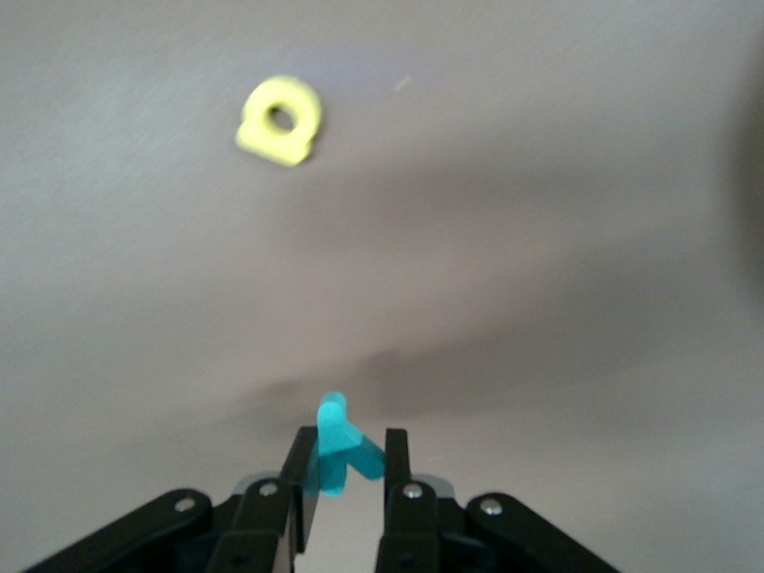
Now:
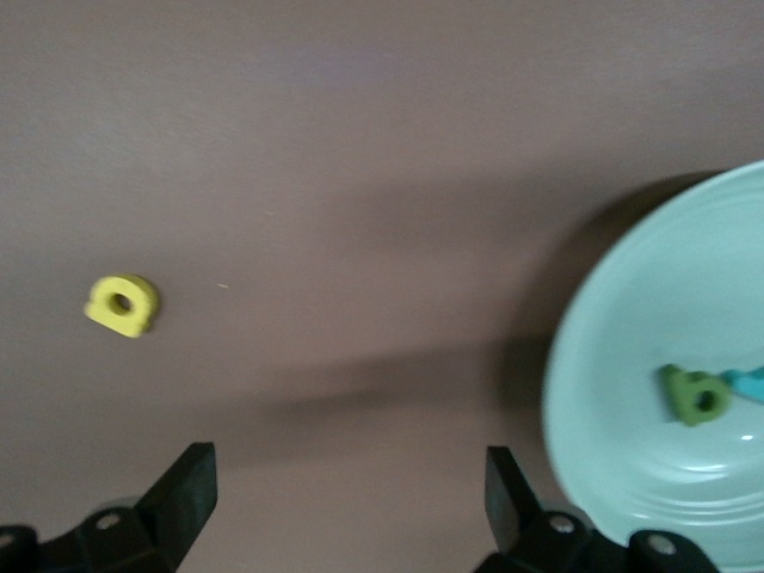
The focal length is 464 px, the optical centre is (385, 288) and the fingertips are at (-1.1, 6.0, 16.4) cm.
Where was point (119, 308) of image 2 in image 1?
[278, 126]
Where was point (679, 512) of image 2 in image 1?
out of view
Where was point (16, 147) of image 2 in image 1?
out of view
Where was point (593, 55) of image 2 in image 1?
out of view
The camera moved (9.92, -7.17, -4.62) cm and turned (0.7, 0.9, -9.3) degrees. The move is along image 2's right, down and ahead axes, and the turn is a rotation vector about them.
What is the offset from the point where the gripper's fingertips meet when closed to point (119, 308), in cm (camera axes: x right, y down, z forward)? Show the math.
In image 1: (278, 126)
Lens distortion: small
With the camera's turn undone = (278, 126) rotated by (-0.7, -0.9, 9.3) degrees = (298, 116)
Shift in y = 116 - 308 = -192 px
Pixels from centre = 116 - 288 = -172 px
Depth = (focal length * move down - pixels from centre * move ahead) / shift = (464 * (-7.17) - (-172) * (-4.62)) / (-192) = (-3326.88 - 794.64) / (-192) = -4121.52 / (-192) = 21.5 cm
Right of the camera = (x - centre x) * depth / focal length = (119 - 385) * 21.5 / 464 = -12.3 cm
Down from the camera = (y - centre y) * depth / focal length = (308 - 288) * 21.5 / 464 = 0.9 cm
From the fingertips = (right, down, depth) - fingertips = (-12.3, 0.9, 21.5) - (-1.1, 6.0, 16.4) = (-11.2, -5.1, 5.1) cm
Would closing now pinch that exact spot? no
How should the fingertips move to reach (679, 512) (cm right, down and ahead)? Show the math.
In image 1: out of view, so can't triangulate
Estimated depth ~ 23.6 cm
Right of the camera ~ 15.2 cm
Down from the camera ~ 11.6 cm
From the fingertips = (right, down, depth) - fingertips = (15.2, 11.6, 23.6) - (-1.1, 6.0, 16.4) = (16.3, 5.6, 7.2) cm
Would closing now pinch that exact spot? no
